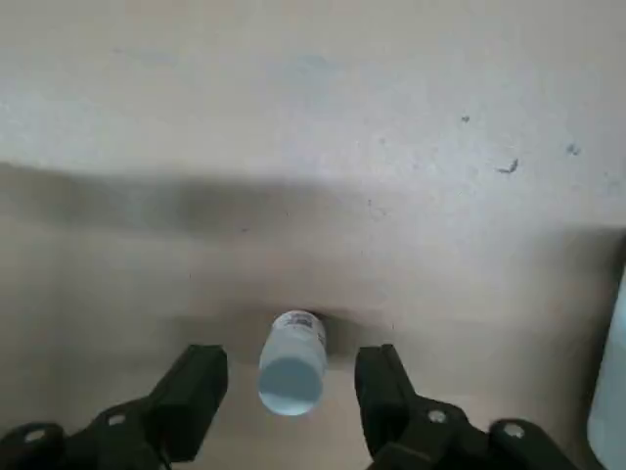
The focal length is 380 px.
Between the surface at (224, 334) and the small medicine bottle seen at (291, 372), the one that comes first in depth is the small medicine bottle seen at (291, 372).
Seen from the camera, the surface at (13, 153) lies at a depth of 208 millimeters.
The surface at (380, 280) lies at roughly 216 millimeters from the camera.
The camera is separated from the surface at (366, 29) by 198 millimeters.
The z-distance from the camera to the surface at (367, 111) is 203 millimeters.
